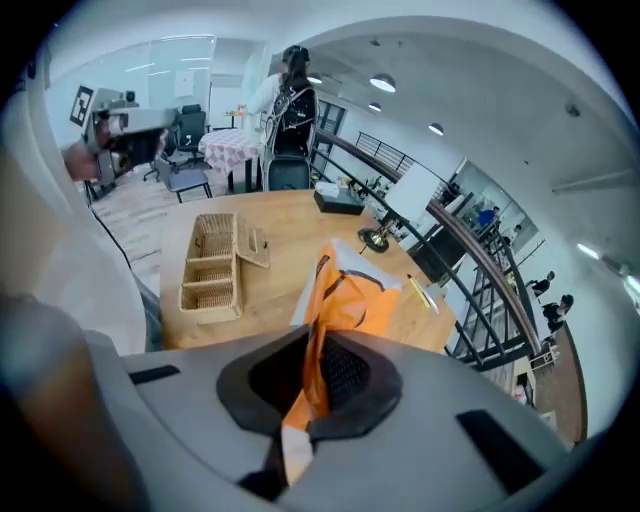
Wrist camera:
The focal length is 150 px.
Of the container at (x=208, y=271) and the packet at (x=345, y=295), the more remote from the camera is the container.
